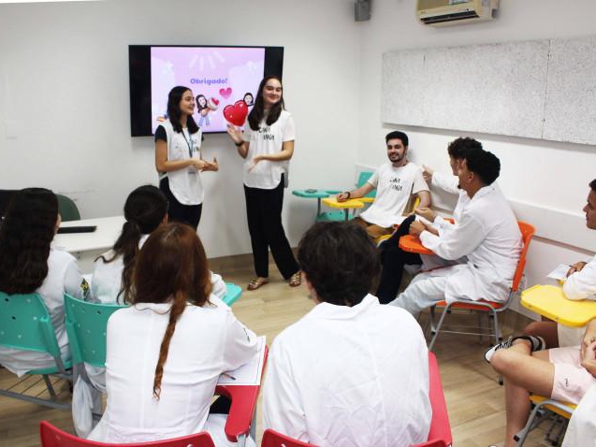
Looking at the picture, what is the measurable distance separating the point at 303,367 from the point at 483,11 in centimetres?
327

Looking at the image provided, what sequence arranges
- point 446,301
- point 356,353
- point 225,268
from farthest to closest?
point 225,268
point 446,301
point 356,353

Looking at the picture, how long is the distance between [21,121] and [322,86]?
8.30 ft

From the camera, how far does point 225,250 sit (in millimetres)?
5252

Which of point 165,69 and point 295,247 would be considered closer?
point 165,69

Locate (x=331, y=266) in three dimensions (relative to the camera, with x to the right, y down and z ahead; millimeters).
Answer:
(88, 114, 1527)

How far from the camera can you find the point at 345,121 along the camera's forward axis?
5.51m

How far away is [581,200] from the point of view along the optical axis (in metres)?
3.52

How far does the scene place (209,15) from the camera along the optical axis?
15.6 feet

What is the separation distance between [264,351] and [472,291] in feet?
5.65

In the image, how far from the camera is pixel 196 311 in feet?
5.72

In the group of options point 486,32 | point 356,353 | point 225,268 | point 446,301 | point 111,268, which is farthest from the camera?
point 225,268

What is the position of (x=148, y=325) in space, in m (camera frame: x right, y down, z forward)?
(-0.44, 0.30, 1.70)

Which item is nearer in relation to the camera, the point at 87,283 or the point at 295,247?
the point at 87,283

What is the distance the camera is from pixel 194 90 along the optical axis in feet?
15.4

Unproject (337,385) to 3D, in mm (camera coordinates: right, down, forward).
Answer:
(96, 395, 1419)

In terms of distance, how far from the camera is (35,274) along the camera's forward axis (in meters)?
2.29

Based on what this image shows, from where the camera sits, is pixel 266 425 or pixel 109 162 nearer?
pixel 266 425

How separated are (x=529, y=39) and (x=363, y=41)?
75.5 inches

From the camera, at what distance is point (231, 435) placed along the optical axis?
5.50 ft

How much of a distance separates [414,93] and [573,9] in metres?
1.46

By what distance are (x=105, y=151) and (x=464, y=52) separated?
9.28ft

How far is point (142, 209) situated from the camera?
2471 millimetres
